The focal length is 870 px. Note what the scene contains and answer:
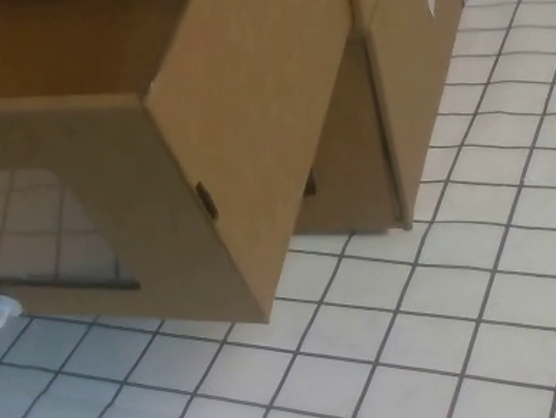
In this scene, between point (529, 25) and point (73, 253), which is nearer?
point (73, 253)

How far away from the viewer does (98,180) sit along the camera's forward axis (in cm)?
28.4

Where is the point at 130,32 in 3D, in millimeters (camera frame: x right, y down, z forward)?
(-85, -102, 509)

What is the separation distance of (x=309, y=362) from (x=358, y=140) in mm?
129

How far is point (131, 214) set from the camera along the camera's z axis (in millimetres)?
297

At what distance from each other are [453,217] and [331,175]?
0.082 m

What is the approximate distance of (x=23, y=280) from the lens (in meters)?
0.366

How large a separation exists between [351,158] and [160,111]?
26.1 centimetres

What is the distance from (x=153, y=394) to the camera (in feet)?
1.594

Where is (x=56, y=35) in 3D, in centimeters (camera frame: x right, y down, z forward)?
(-13.0, -10.2, 52.4)

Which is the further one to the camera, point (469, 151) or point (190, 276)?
point (469, 151)

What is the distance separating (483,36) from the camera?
69.0 cm

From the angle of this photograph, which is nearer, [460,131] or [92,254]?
[92,254]

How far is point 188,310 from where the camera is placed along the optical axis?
0.346 meters

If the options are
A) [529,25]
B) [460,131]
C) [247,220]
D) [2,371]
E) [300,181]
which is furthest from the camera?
[529,25]

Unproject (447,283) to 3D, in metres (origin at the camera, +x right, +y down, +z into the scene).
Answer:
(0.097, 0.043, 0.492)

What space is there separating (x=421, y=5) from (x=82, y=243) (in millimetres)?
326

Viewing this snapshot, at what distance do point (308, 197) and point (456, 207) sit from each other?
93mm

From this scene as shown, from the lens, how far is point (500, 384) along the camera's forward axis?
0.429 metres

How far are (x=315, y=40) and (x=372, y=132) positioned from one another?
112mm

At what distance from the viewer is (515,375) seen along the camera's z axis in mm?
431

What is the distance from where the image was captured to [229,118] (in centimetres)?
30.1

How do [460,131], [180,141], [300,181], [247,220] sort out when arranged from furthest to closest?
[460,131], [300,181], [247,220], [180,141]
